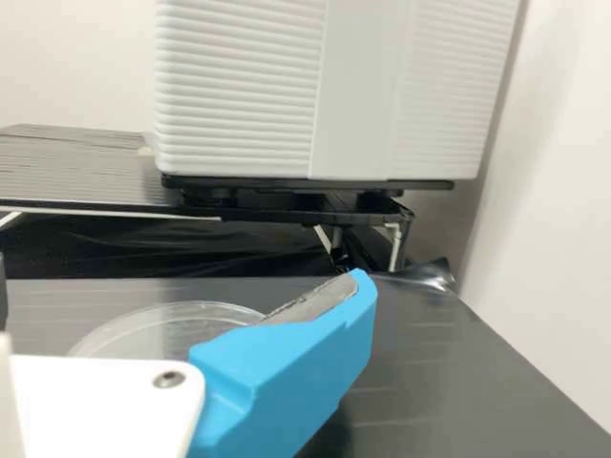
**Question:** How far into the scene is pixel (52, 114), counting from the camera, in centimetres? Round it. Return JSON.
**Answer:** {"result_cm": 98}

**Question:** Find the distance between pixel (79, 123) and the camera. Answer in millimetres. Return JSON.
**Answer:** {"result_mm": 997}

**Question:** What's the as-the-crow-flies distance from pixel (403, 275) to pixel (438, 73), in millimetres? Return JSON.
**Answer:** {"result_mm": 207}

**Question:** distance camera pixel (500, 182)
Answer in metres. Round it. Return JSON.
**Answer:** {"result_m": 0.46}

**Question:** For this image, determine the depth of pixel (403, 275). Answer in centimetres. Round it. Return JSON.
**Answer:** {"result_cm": 29}

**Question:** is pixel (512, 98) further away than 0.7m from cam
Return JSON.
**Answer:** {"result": false}

